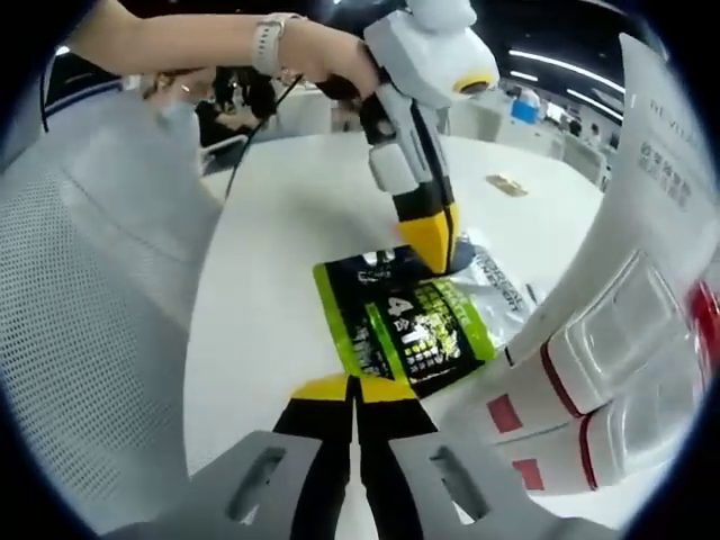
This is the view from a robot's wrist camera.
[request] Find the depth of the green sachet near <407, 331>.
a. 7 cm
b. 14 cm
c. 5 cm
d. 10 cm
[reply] b. 14 cm
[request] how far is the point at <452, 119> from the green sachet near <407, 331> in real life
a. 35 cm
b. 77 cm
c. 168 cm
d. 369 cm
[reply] d. 369 cm
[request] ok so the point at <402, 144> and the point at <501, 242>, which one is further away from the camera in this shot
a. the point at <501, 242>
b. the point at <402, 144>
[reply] a. the point at <501, 242>
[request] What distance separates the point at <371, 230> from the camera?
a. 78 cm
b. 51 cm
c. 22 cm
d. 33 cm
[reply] c. 22 cm
